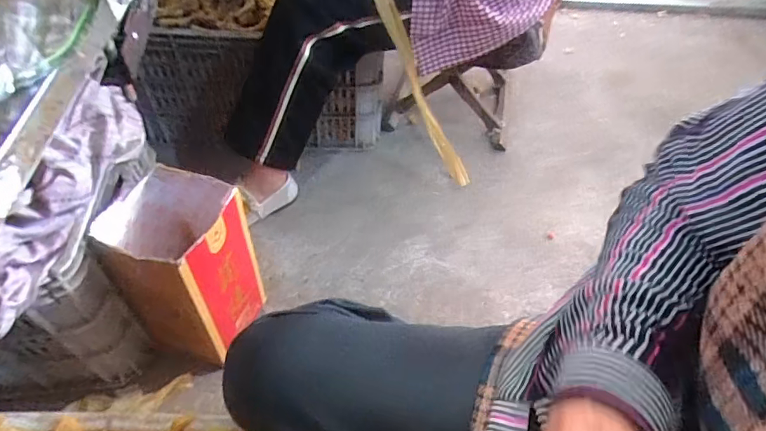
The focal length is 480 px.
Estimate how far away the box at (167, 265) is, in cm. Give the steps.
Edge pixels: (96, 218), (224, 363)
True size ≈ 27.4 cm
Size in the image = sqrt((224 - 96)^2 + (363 - 218)^2) = 193 px
Distance from the camera = focal length * true size / size in the image = 480 * 27.4 / 193 = 68.1 cm
